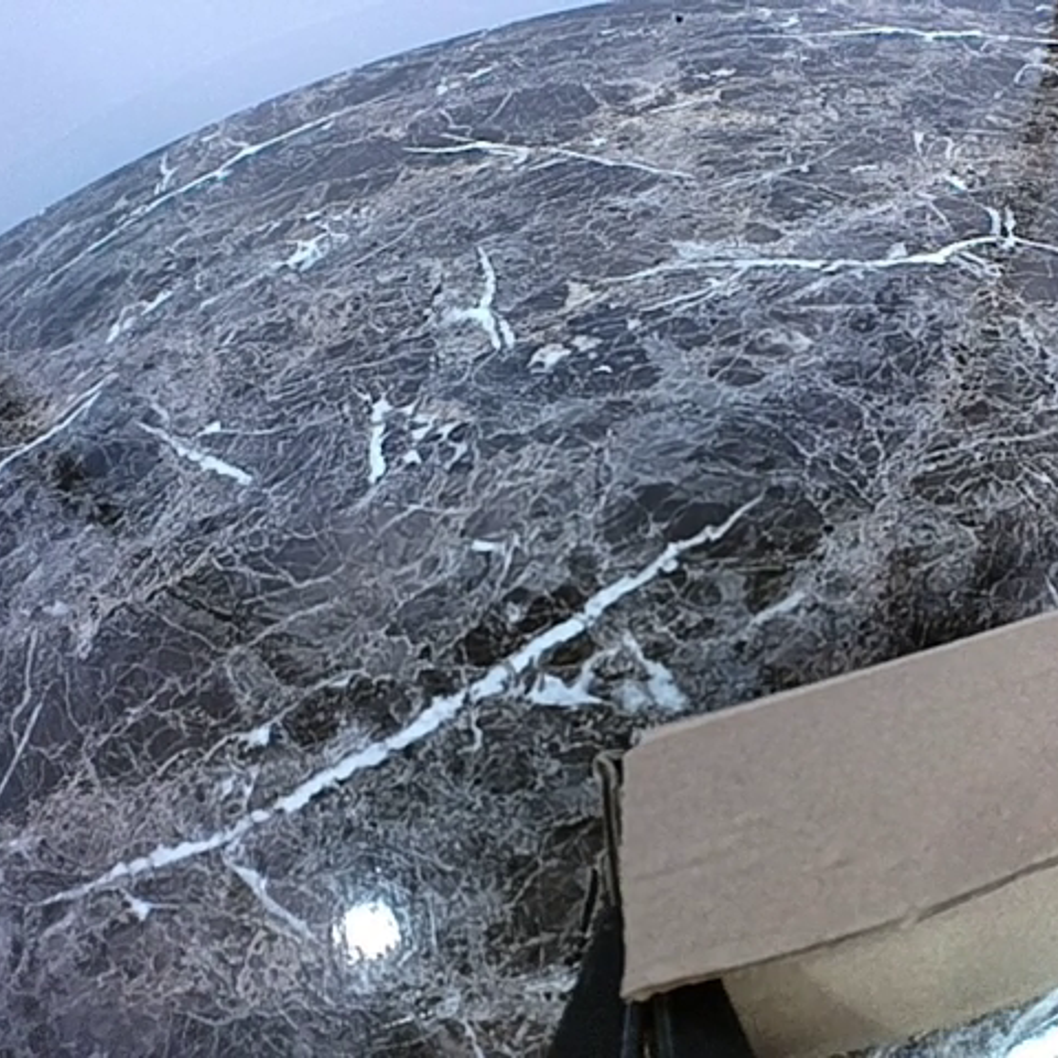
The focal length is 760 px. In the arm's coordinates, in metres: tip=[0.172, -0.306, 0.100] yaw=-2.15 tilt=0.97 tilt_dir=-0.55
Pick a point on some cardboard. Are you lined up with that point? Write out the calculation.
Cardboard: at (926, 838)
Going straight down, the gripper lands at: (668, 938)
Gap right in the image ≈ 0.033 m
Gap up in the image ≈ 0.007 m
Image right, in the arm's axes = (cos(yaw), sin(yaw)) = (cos(-2.15), sin(-2.15)) = (-0.547, -0.837)
Image up, in the arm's axes = (-sin(yaw), cos(yaw)) = (0.837, -0.547)
Move = gap right * image right + gap up * image up = 0.033 * (-0.547, -0.837) + 0.007 * (0.837, -0.547) = (-0.012, -0.031) m
New position = tip + move = (0.172, -0.306) + (-0.012, -0.031) = (0.160, -0.337) m
Distance to move = sqrt((-0.012)^2 + (-0.031)^2) = 0.033 m
Lined up (within 0.02 m)? 0.033 >= 0.02, so no
